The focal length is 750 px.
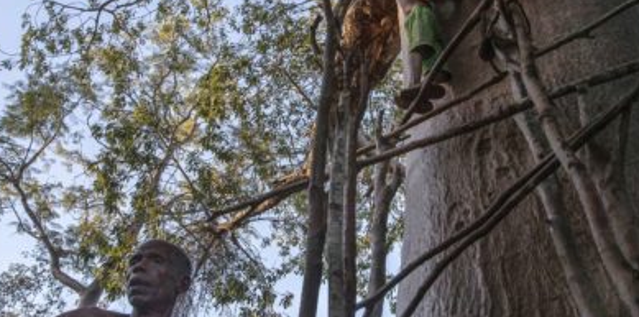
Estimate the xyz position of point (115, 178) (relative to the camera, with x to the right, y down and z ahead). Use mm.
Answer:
(-2001, 193, 7277)

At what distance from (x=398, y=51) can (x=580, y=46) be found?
278cm

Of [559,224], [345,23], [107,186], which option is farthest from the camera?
[107,186]

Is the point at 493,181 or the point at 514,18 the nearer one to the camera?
the point at 514,18

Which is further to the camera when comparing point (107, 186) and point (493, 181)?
point (107, 186)

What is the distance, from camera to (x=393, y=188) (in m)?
4.44

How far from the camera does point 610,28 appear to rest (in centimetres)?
262

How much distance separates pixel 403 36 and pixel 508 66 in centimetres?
152

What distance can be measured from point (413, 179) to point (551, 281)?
0.87 metres

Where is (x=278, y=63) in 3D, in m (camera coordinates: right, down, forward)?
(-0.49, -1.12, 8.83)

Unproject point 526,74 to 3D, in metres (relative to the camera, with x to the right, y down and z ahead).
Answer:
(0.42, -0.17, 1.55)

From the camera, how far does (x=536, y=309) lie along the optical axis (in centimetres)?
189

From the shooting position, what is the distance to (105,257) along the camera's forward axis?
24.0 feet

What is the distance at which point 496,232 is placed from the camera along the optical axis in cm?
211

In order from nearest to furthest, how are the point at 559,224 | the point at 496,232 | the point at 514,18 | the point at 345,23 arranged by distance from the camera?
the point at 559,224 < the point at 514,18 < the point at 496,232 < the point at 345,23

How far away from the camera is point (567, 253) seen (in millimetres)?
1338

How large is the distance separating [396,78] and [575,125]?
28.4 feet

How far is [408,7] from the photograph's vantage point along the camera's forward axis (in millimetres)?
3192

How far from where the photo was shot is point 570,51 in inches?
98.5

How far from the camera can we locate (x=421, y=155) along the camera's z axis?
8.94 ft

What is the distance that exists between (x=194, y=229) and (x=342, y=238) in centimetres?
522

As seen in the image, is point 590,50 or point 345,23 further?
point 345,23

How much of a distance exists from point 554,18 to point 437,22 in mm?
538
